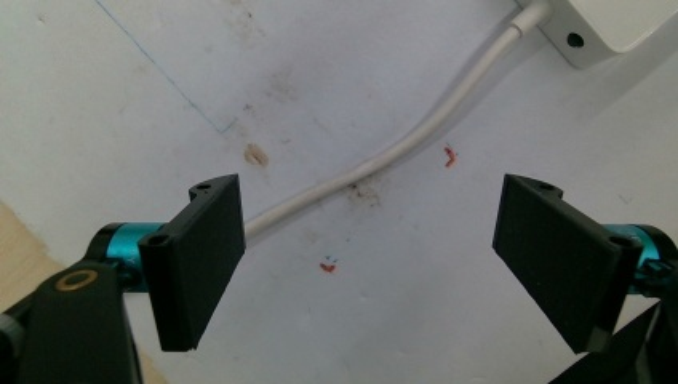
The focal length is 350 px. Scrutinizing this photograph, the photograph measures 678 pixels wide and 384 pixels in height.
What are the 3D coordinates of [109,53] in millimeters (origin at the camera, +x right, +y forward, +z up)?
(-136, 204, 82)

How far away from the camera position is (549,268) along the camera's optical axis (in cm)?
8.5

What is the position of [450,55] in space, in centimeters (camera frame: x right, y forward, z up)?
(6.3, 19.2, 7.6)

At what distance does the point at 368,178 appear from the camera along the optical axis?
7.90 inches

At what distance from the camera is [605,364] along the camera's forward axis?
0.657ft

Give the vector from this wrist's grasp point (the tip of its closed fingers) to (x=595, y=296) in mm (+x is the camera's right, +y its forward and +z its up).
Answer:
(42, -42, -15)

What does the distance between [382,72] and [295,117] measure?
56 mm

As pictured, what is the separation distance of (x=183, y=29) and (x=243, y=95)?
53mm

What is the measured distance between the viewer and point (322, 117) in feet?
0.654

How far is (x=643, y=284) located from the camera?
2.82 inches

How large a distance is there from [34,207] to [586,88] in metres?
0.334

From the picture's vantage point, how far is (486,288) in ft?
0.660

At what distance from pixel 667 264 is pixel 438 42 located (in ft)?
0.511

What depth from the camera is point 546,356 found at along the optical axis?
0.202 m

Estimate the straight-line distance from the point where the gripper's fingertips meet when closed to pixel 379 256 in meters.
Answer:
0.097

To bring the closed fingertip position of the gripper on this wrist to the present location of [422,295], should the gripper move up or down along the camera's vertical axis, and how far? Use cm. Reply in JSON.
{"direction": "down", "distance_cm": 5.5}

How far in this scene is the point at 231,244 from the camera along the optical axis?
10.2 cm

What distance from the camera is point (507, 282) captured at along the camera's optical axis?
0.200 meters

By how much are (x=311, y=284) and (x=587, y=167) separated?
0.172 m

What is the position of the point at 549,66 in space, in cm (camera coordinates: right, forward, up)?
(11.8, 19.1, 6.9)

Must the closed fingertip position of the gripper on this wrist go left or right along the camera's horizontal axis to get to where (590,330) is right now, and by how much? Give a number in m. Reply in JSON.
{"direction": "right", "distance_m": 0.042}

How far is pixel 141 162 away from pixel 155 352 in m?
0.119
